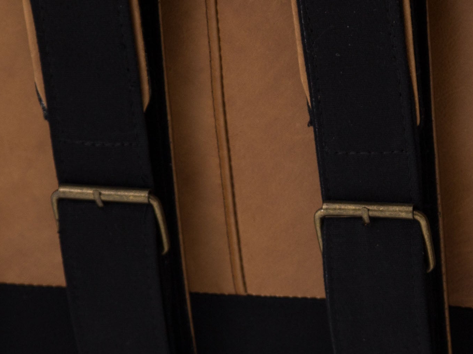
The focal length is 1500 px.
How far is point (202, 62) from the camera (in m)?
0.570
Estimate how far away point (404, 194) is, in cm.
55.0
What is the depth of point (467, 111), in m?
0.548
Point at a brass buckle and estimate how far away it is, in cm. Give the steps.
Pixel: (377, 214)
Edge pixels: (321, 207), (431, 234)
Size in the image = √((431 - 321)² + (234 - 207)²) = 113 px
True size ≈ 4.2 cm
Depth = focal length · true size / size in the image = 1500 · 4.2 / 113 = 55.8 cm
